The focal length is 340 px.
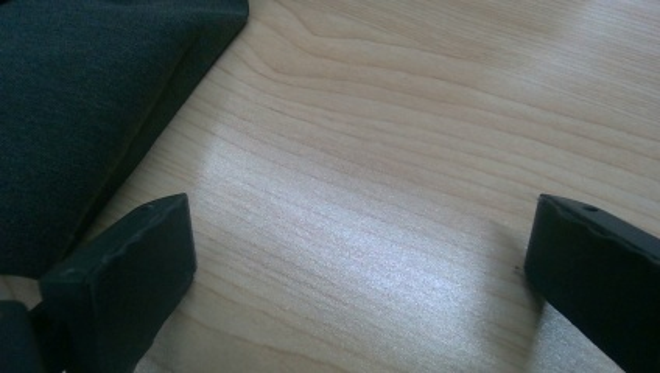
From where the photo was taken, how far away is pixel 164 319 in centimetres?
7.1

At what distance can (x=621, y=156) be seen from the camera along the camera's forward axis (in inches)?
4.37

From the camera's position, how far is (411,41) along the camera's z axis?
5.34 inches

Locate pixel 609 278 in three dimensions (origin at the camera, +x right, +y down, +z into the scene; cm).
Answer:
(5.2, 1.7, 6.3)

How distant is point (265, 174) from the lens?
0.11 metres

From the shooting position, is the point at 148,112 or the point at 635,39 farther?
the point at 635,39

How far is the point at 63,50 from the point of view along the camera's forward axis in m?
0.10

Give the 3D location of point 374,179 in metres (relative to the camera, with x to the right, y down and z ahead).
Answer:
(0.014, -0.002, 0.108)

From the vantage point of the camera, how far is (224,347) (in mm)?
87

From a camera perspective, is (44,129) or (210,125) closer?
(44,129)

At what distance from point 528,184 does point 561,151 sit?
0.02 m

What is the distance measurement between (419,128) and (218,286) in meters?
0.08

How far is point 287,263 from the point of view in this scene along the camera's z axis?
0.10 m

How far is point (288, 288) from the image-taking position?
9.3 centimetres

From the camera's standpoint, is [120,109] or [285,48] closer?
[120,109]

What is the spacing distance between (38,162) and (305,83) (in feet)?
0.28

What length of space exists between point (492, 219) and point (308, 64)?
3.37 inches
